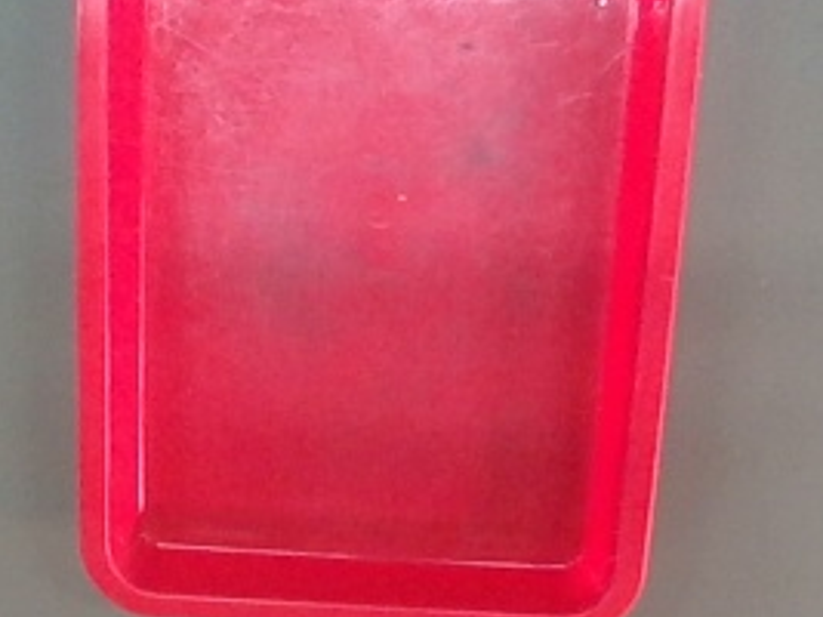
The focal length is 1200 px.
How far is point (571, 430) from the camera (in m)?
0.567
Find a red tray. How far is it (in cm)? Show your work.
Pixel: (389, 257)
Edge pixels: (74, 245), (680, 276)
Apparent size = √((680 - 74)² + (276 - 245)²) = 607 px
Actual size ≈ 26.8 cm
Depth = focal length · actual size / apparent size = 1200 · 26.8 / 607 = 53.0 cm
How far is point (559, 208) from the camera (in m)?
0.545
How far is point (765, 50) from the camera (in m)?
0.528
